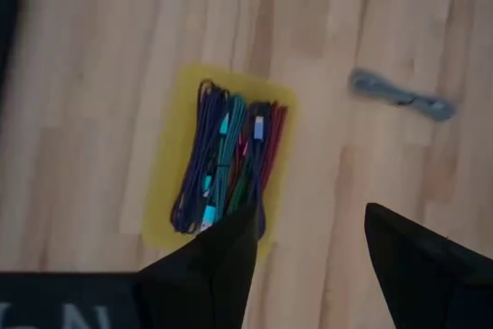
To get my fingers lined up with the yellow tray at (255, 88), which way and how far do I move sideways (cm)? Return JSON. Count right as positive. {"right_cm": -5.4}
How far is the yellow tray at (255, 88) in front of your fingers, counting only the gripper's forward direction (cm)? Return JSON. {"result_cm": 27.6}
